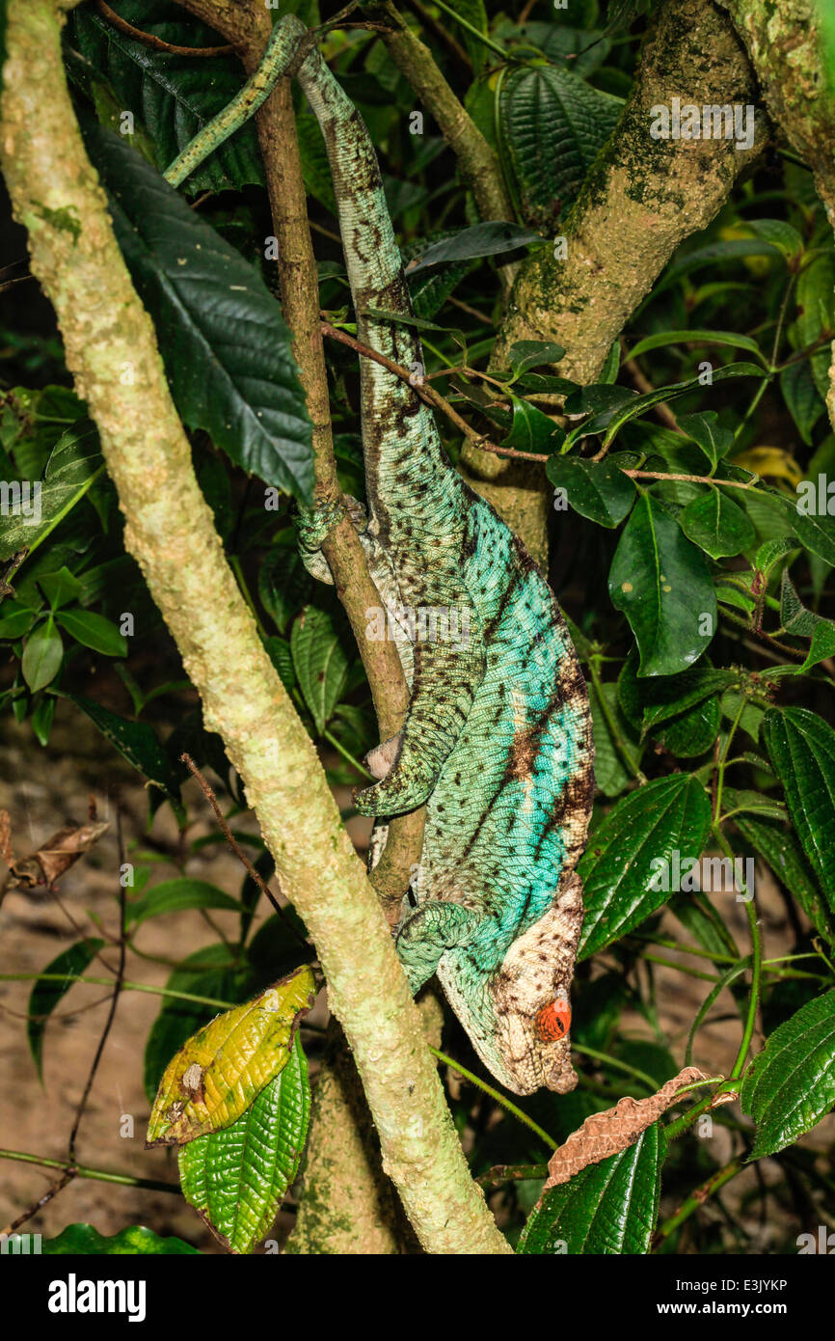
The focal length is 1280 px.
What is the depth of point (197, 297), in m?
0.496
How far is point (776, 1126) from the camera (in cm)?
62.6
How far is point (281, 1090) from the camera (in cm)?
63.6
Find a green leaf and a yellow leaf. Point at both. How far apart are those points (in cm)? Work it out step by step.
Green leaf: pixel (210, 323), depth ~ 49.7 cm
Yellow leaf: pixel (229, 1062), depth ~ 61.4 cm
Difference in the image plane ~ 32.4 cm
Depth difference = 61.4 - 49.7 = 11.7 cm
Distance = sqrt(difference in the image plane**2 + depth difference**2) = sqrt(32.4**2 + 11.7**2) = 34.4 cm
